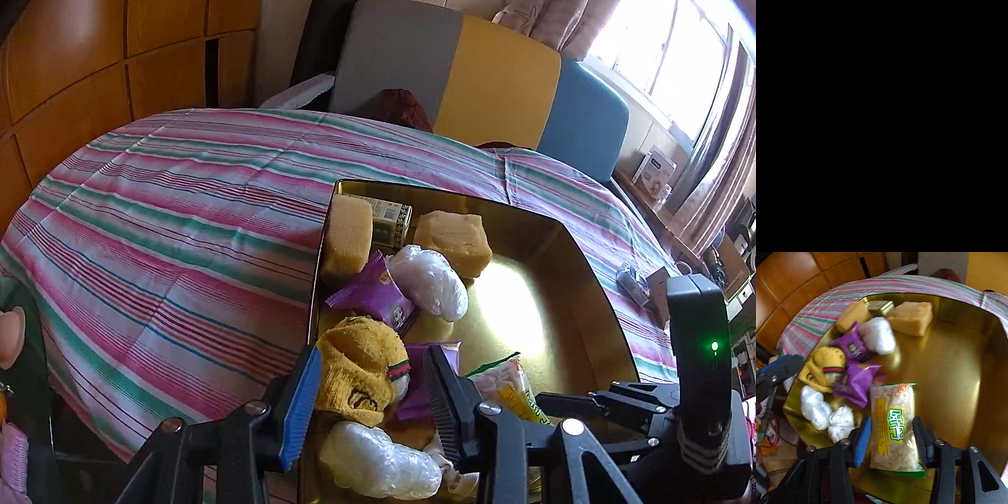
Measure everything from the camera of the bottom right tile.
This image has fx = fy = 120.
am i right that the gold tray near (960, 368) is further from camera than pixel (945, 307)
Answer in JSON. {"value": false}
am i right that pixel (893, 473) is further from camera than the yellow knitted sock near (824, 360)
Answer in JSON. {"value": false}
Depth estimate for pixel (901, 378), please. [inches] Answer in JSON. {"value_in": 6.4}
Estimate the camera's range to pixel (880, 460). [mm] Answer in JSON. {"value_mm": 92}
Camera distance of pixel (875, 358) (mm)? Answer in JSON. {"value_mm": 190}
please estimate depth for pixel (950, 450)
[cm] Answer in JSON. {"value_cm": 5.6}
